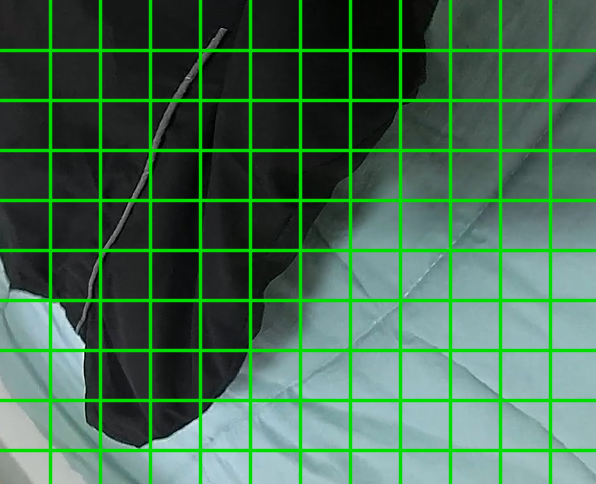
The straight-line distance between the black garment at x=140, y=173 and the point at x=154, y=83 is 4 cm.
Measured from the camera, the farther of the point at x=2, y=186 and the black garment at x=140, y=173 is the point at x=2, y=186.
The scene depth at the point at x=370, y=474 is 20 cm.
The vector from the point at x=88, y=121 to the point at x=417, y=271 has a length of 17 cm.
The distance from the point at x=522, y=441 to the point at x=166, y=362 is 16 cm.
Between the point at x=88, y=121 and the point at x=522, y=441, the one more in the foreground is the point at x=522, y=441.
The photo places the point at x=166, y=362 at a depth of 19 cm.
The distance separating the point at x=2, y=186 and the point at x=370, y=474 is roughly 27 cm.
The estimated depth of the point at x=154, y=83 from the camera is 15 cm.
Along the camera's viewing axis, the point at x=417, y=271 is 14 cm out.
